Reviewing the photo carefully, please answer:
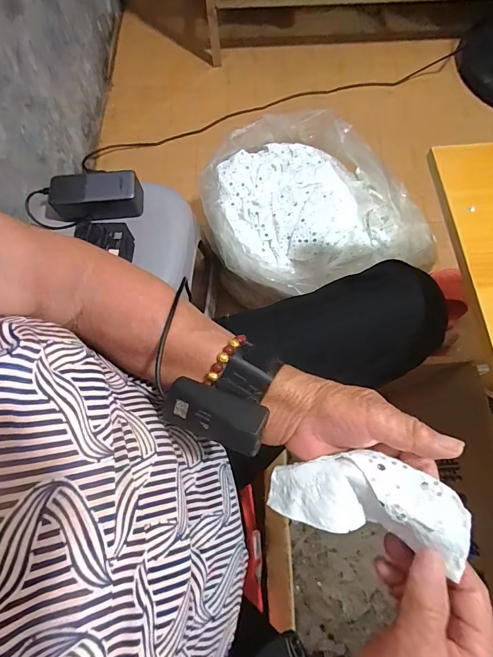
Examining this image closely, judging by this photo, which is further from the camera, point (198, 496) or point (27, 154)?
point (27, 154)

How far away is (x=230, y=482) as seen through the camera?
338 millimetres

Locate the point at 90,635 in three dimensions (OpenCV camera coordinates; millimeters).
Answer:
(-70, 137, 179)

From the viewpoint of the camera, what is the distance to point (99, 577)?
0.609 ft

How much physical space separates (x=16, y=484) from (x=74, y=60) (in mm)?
1058

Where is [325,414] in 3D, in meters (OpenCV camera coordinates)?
(0.056, 0.061, 0.275)

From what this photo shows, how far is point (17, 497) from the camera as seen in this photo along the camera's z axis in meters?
0.168

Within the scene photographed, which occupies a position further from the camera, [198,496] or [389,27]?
[389,27]

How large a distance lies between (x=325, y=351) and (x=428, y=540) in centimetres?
17.2

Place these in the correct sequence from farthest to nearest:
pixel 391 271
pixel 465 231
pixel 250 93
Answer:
pixel 250 93
pixel 391 271
pixel 465 231

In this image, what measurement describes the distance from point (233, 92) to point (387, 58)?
42.1 centimetres

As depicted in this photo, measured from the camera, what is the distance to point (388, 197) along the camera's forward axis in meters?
0.661

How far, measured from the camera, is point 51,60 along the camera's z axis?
2.638 feet

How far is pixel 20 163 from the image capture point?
2.324ft

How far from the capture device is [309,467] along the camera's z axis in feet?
0.943

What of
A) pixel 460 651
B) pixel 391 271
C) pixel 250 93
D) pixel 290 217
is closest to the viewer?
pixel 460 651

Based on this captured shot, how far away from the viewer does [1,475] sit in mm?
164

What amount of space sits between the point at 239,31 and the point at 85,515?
1.310 meters

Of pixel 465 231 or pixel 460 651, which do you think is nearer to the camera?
pixel 460 651

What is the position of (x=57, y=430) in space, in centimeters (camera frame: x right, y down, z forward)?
(-9.3, 5.0, 19.2)

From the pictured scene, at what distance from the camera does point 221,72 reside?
3.438 ft

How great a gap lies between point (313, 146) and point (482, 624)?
2.343 feet

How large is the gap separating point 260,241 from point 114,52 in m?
0.852
